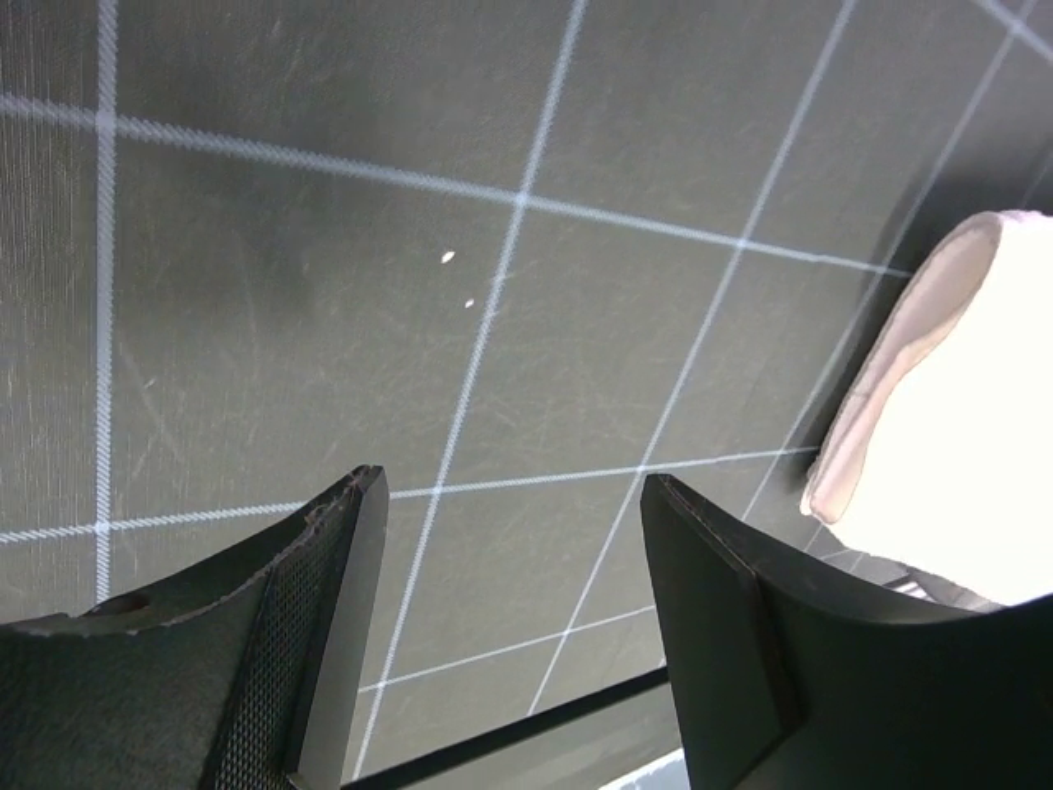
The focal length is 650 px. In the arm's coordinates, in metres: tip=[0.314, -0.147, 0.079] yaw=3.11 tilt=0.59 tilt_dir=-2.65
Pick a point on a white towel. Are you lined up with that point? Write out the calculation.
White towel: pixel (963, 522)
Where the gripper would land: (402, 349)
Gap right in the image ≈ 0.255 m
Gap up in the image ≈ -0.133 m
Image right, in the arm's axes = (cos(yaw), sin(yaw)) = (cos(3.11), sin(3.11)) = (-1.000, 0.032)
Image up, in the arm's axes = (-sin(yaw), cos(yaw)) = (-0.032, -1.000)
Move = gap right · image right + gap up · image up = 0.255 · (-1.000, 0.032) + (-0.133) · (-0.032, -1.000) = (-0.251, 0.141) m
Target = tip + move = (0.314, -0.147) + (-0.251, 0.141) = (0.063, -0.006) m
Distance to move = √((-0.251)² + 0.141²) = 0.288 m
Lined up (within 0.02 m)? 0.288 ≥ 0.02, so no
